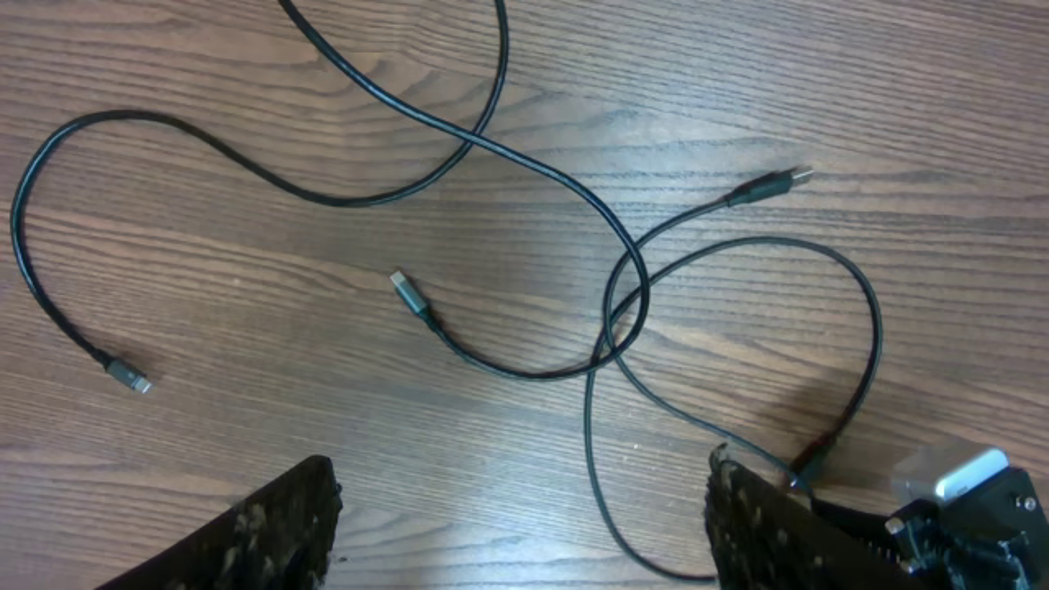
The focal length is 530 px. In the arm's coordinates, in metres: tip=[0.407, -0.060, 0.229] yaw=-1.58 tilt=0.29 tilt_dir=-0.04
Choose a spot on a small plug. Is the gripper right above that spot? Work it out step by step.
Small plug: pixel (125, 374)
Spot straight below the gripper: (521, 286)
Gap right in the image ≈ -0.252 m
Gap up in the image ≈ -0.059 m
Image right, in the arm's axes = (cos(yaw), sin(yaw)) = (cos(-1.58), sin(-1.58)) = (-0.009, -1.000)
Image up, in the arm's axes = (-sin(yaw), cos(yaw)) = (1.000, -0.009)
Move = gap right × image right + gap up × image up = -0.252 × (-0.009, -1.000) + (-0.059) × (1.000, -0.009) = (-0.057, 0.253) m
Goal = tip + move = (0.407, -0.060) + (-0.057, 0.253) = (0.350, 0.193) m
Length of the move = √((-0.057)² + 0.253²) = 0.259 m
Lined up (within 0.02 m)? 0.259 ≥ 0.02, so no
